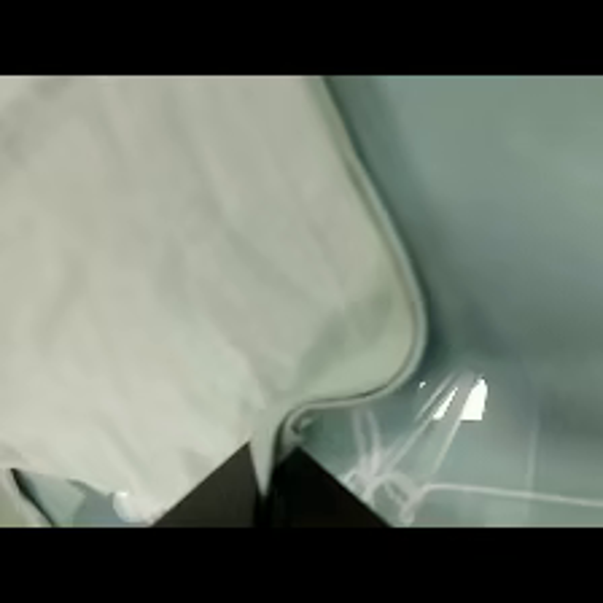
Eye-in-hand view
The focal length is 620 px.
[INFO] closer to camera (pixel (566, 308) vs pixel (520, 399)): pixel (566, 308)
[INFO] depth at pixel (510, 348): 0.15 metres
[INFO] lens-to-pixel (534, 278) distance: 0.13 metres
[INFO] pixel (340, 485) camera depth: 0.15 metres
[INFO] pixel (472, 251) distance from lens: 0.14 metres
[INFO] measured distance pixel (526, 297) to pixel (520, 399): 0.03 metres
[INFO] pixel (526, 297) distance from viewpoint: 0.14 metres
